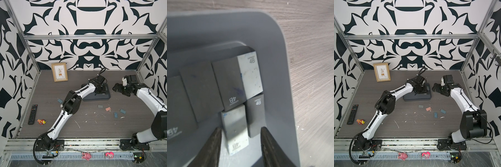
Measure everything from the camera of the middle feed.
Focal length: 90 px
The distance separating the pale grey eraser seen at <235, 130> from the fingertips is 0.4 inches.
